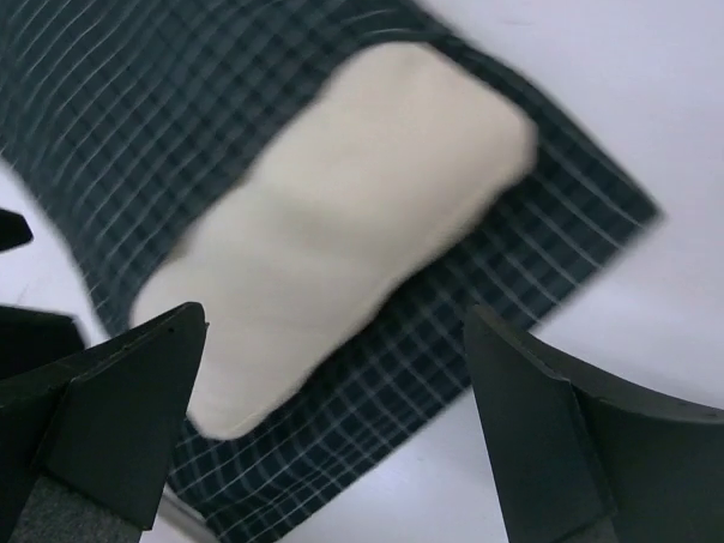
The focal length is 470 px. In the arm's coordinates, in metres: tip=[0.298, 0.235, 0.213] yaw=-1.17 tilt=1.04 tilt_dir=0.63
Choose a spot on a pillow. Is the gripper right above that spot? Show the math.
Pillow: pixel (353, 222)
Where the gripper would land: (443, 314)
Offset right in the picture ≈ -0.037 m
Offset up in the picture ≈ 0.053 m
Picture right, in the arm's axes = (cos(yaw), sin(yaw)) = (cos(-1.17), sin(-1.17)) = (0.390, -0.921)
Picture up, in the arm's axes = (-sin(yaw), cos(yaw)) = (0.921, 0.390)
Move = offset right × picture right + offset up × picture up = -0.037 × (0.390, -0.921) + 0.053 × (0.921, 0.390) = (0.034, 0.055) m
New position = tip + move = (0.298, 0.235) + (0.034, 0.055) = (0.332, 0.290) m
Length of the move = √(0.034² + 0.055²) = 0.065 m
Lined up (within 0.02 m)? 0.065 ≥ 0.02, so no
